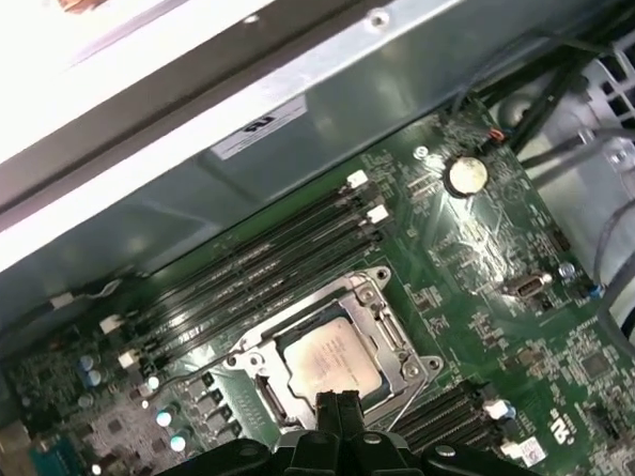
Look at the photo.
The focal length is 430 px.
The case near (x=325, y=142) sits 0.181 meters from the camera.
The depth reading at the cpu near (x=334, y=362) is 0.220 meters.
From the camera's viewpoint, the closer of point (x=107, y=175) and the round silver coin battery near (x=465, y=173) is point (x=107, y=175).
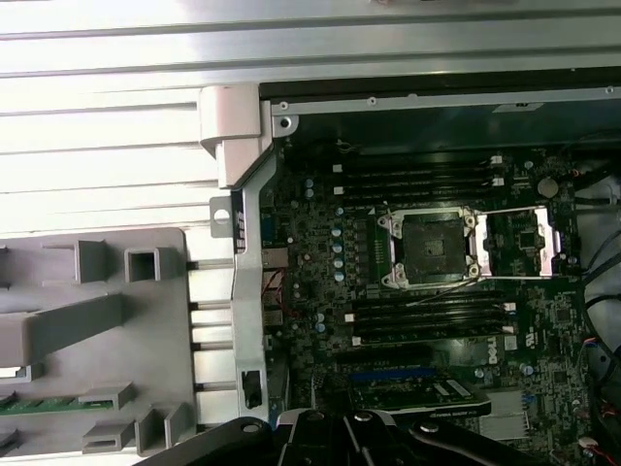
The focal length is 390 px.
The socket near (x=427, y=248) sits 0.361 meters from the camera.
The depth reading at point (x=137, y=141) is 0.381 meters.
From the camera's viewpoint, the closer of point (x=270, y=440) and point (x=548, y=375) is point (x=270, y=440).
